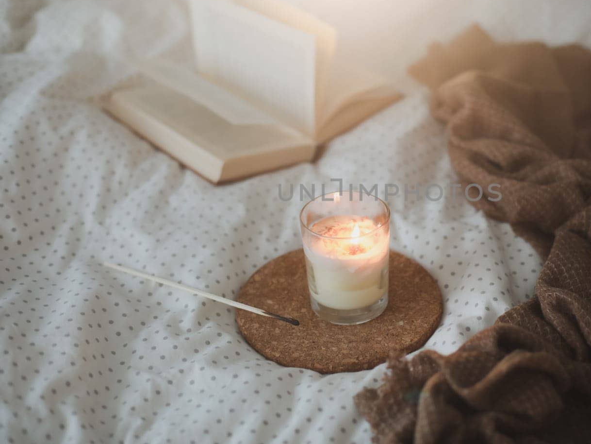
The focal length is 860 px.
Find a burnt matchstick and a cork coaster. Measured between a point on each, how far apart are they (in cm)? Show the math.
Burnt matchstick: pixel (200, 293), depth ≈ 72.5 cm
Cork coaster: pixel (328, 336), depth ≈ 69.7 cm
Difference in the image plane ≈ 11.5 cm
Depth difference = 72.5 − 69.7 = 2.8 cm
Distance = √(difference in the image plane² + depth difference²) = √(11.5² + 2.8²) = 11.8 cm
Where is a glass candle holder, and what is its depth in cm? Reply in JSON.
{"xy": [347, 256], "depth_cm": 67.7}
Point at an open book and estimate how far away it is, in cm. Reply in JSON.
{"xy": [250, 87], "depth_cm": 98.6}
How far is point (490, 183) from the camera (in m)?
0.825
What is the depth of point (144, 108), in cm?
94.5
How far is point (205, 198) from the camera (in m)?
0.852
